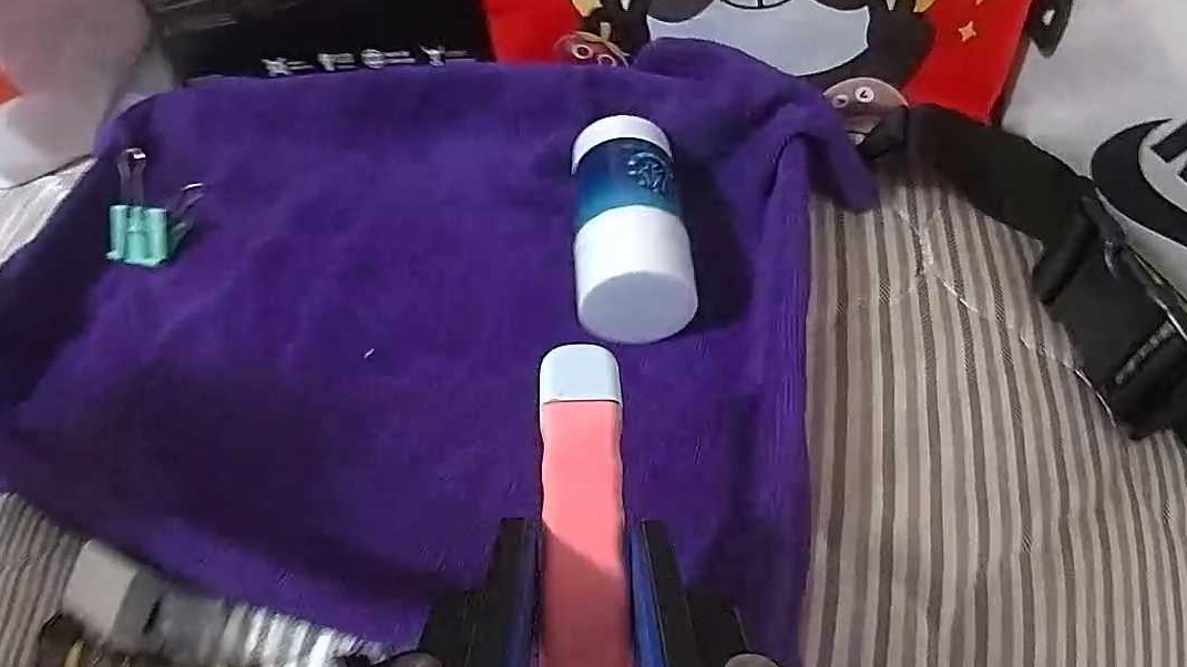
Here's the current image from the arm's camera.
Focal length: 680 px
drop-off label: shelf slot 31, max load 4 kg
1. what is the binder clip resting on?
the purple cloth
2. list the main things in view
A purple cloth, a blue and white bottle, a teal binder clip, a pink stick-shaped object with a pale end, striped fabric, a black strap and the gripper jaws.
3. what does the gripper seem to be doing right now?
holding a pink object over the cloth
4. Judging by the image, how wide do you think the blue-and-white bottle at (632, 229) is? Reply in plain English.
Roughly 3.4 cm.
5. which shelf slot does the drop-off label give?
The label gives shelf slot 31.
6. Judging from the image, how far is the pale cap at (581, 375) from the blue-and-white bottle at (632, 229)? Reply in plain English.
Somewhere around 7.6 cm.
7. Compute the depth of the blue-and-white bottle at (632, 229) in camera coordinates. Reply in plain English.
Roughly 19.8 cm from the viewpoint.
